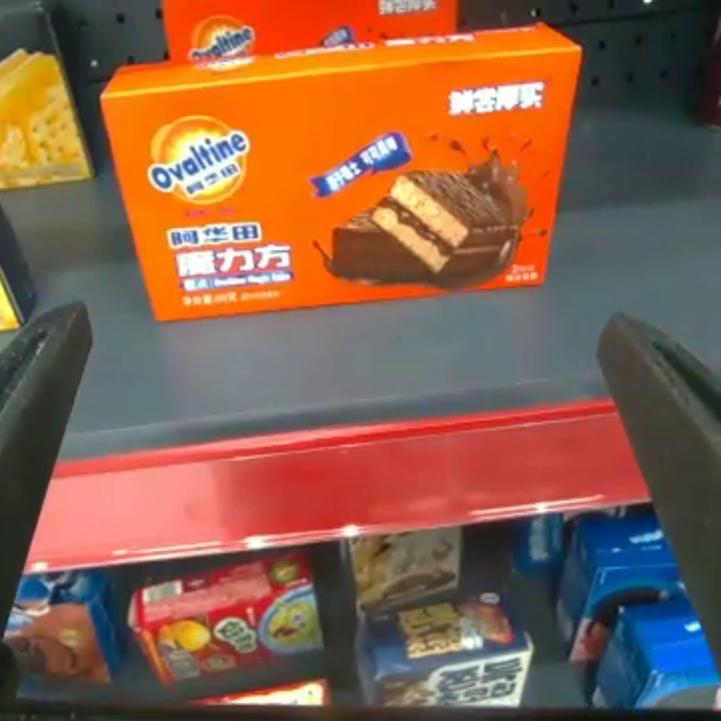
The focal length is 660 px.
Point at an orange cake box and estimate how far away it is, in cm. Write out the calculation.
Location: (339, 171)
Edge pixels: (124, 198), (563, 151)
Apparent span = sqrt((563 - 124)**2 + (198 - 151)**2) = 442 px
Actual span ~ 16.7 cm
Depth = focal length * actual span / apparent span = 660 * 16.7 / 442 = 24.9 cm
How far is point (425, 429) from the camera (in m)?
0.228
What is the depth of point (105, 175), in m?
0.418
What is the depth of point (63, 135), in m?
0.400
